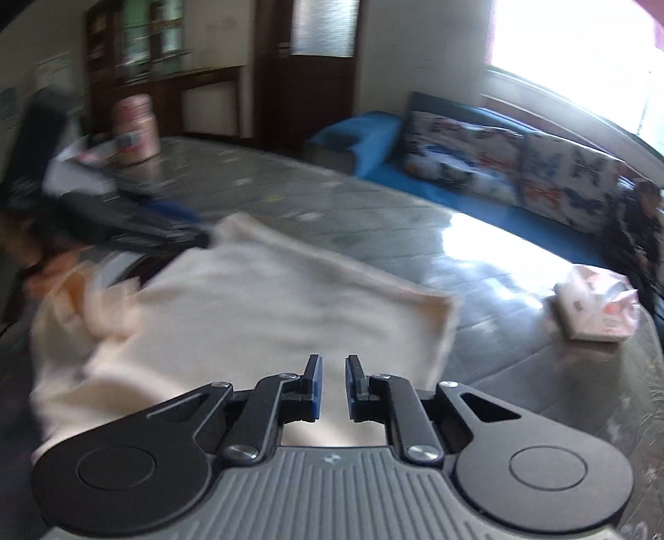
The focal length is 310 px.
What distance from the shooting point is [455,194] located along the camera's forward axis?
1.28m

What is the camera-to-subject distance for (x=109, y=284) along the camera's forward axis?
0.936 feet

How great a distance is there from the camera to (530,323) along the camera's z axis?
28.8cm

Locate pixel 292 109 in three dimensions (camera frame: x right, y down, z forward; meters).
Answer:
(-0.302, -1.379, 2.088)

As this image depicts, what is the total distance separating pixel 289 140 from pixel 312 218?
2181mm

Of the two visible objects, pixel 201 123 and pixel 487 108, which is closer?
pixel 487 108

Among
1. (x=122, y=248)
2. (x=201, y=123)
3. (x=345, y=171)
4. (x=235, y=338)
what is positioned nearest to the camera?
(x=122, y=248)

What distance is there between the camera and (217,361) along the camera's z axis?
232 millimetres

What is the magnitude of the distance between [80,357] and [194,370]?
12.0 centimetres

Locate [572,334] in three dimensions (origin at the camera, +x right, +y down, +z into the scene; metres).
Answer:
(0.270, 0.052, 0.264)

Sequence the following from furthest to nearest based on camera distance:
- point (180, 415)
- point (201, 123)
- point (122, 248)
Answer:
point (201, 123), point (122, 248), point (180, 415)

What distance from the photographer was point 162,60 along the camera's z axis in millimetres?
1703

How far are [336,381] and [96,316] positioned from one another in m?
0.23

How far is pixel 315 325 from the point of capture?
266 mm

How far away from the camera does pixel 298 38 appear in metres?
1.82

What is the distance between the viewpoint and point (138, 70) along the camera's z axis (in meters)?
2.89

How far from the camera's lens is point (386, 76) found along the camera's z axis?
1540 millimetres

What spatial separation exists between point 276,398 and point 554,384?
0.929ft

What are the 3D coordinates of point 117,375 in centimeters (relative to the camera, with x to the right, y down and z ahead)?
(-17.8, 7.3, 20.4)

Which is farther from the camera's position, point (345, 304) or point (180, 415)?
point (345, 304)

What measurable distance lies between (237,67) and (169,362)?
2.44 m

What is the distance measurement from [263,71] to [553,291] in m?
2.44

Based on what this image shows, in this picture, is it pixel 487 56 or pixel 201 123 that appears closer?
pixel 487 56
